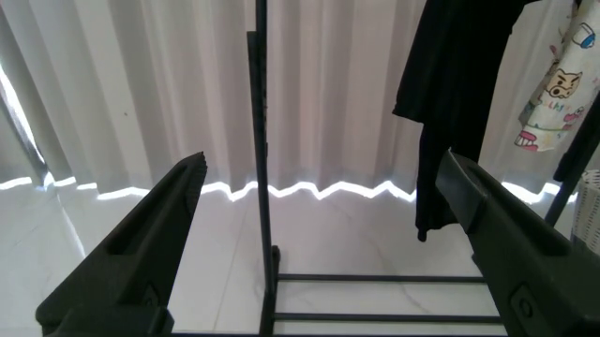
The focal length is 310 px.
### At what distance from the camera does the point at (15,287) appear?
951 mm

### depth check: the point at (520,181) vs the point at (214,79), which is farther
The point at (520,181)

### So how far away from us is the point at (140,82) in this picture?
1108 mm

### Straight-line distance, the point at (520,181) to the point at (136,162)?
1713 mm

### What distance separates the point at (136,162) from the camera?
1291 mm

